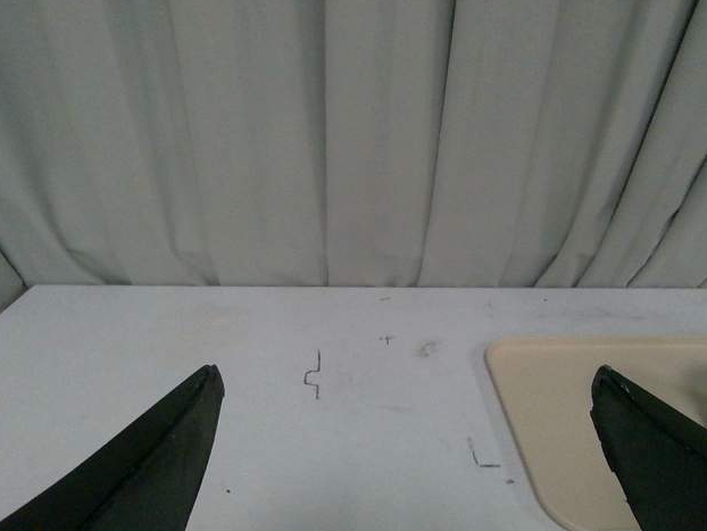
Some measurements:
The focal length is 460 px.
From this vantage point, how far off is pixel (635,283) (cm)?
The camera is 60.3cm from pixel (635,283).
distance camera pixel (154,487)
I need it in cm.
Approximately 7.3cm.
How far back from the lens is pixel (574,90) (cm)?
About 46.9cm from the camera.
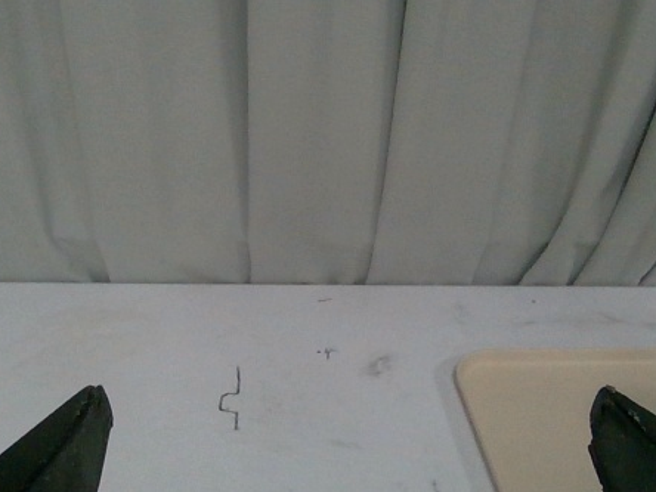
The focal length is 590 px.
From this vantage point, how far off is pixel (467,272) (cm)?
The camera is 60.7cm from pixel (467,272).
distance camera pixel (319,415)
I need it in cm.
Approximately 44.5cm.
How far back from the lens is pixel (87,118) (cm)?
About 46.8cm from the camera.
